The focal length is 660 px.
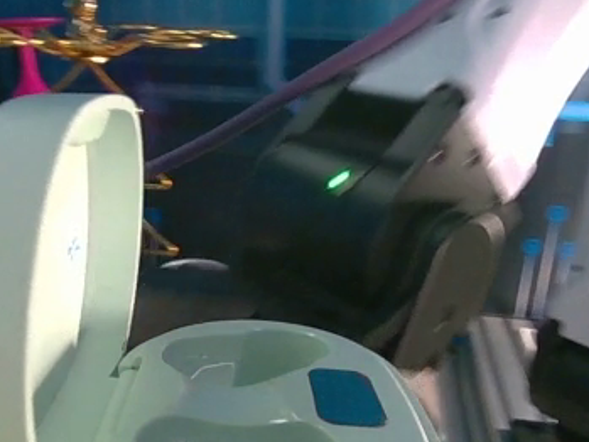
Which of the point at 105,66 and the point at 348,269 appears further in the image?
the point at 105,66

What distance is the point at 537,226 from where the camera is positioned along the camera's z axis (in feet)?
2.34

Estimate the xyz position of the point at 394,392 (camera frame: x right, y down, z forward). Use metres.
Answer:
(0.012, 0.021, 0.082)

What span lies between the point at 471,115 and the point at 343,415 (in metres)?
0.15

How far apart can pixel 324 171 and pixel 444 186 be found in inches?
1.51

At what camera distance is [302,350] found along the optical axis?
0.305 ft

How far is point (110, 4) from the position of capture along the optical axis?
0.70 meters

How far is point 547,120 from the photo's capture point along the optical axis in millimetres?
239

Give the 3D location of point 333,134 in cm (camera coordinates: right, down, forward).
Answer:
(1.3, -3.0, 23.1)

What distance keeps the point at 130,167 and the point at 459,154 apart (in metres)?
0.14

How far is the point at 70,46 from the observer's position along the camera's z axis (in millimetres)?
511

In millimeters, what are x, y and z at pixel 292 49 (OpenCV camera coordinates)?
(-3, -178, 695)

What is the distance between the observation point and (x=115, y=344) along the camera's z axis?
90mm

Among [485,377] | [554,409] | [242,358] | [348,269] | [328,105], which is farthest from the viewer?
[485,377]

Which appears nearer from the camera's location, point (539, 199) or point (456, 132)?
point (456, 132)

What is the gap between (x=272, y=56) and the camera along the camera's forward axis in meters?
0.70

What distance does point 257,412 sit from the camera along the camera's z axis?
0.07 metres

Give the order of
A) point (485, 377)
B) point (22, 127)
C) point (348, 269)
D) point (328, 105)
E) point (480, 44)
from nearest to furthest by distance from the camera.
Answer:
point (22, 127) < point (348, 269) < point (480, 44) < point (328, 105) < point (485, 377)

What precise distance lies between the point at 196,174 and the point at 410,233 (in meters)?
0.57

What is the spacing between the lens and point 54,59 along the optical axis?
0.73m

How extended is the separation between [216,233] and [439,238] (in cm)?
58.7

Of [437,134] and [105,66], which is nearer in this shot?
[437,134]

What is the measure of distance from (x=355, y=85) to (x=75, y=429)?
192 mm
